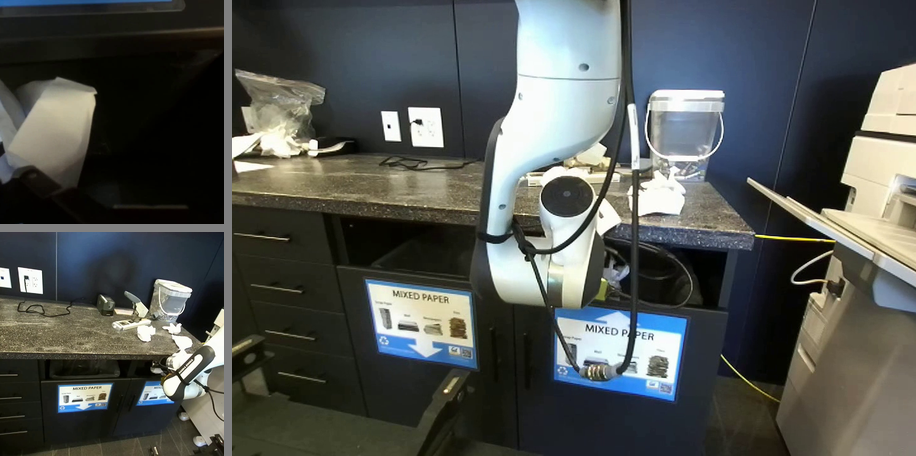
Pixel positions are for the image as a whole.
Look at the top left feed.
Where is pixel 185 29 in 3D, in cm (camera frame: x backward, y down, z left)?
(-15.3, -4.8, -4.2)

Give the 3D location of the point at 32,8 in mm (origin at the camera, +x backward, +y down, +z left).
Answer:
(-138, -59, 46)

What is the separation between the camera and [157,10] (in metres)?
0.15

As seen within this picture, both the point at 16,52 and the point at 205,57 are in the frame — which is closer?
the point at 16,52

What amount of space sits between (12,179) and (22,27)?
8.2cm

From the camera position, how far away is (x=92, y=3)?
0.15 metres

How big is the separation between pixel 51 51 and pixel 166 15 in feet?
0.23

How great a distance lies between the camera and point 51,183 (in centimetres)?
10.5

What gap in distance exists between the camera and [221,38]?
163 millimetres

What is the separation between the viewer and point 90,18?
14.3 cm

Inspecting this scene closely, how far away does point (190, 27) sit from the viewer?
15.4 centimetres

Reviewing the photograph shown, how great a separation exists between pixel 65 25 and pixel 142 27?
0.04 metres

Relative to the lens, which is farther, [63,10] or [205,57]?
[205,57]

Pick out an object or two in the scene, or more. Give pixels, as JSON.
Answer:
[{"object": "folded paper strip", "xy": [55, 127]}]

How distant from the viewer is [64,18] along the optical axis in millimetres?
140

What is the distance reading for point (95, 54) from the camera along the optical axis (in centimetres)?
15.1

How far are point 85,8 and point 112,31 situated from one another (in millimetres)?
21
